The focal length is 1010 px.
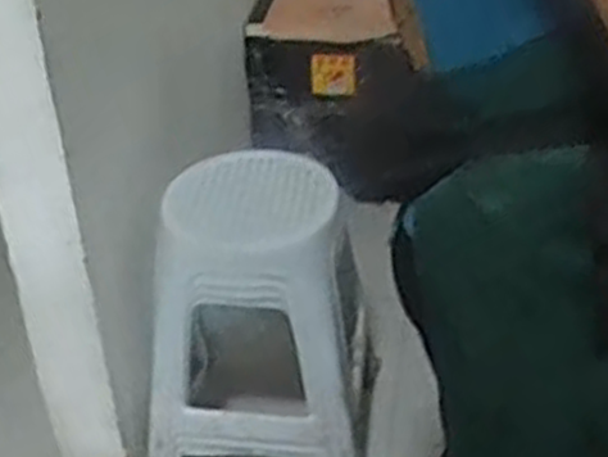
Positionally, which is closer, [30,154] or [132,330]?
[30,154]

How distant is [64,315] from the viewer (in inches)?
56.51

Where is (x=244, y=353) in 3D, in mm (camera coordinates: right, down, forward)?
(-109, 228, 1832)

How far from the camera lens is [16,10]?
1.173m

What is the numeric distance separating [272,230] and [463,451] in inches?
24.50

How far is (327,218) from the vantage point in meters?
1.457

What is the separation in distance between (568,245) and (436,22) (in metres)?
0.200

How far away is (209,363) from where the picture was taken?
1.897 meters

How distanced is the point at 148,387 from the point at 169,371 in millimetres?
43

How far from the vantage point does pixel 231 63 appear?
7.139 feet

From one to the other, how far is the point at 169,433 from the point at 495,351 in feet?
2.931

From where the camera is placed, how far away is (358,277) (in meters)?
1.723

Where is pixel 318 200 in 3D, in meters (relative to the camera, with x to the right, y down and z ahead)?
(0.021, -0.041, 1.501)

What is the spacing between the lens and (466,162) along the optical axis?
80.5 centimetres

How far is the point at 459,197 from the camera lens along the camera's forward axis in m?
0.816

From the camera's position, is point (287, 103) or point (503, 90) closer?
point (503, 90)

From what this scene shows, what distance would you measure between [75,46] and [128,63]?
12.2 centimetres

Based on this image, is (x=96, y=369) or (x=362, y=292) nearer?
(x=96, y=369)

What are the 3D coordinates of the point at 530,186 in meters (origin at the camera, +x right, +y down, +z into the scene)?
(0.173, -0.032, 0.792)

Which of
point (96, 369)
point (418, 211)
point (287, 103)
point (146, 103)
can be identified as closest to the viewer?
point (418, 211)

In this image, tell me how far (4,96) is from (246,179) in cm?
43.7

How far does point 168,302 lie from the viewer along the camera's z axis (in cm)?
149.5

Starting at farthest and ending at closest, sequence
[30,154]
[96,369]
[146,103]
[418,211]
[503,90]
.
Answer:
[146,103]
[96,369]
[30,154]
[418,211]
[503,90]
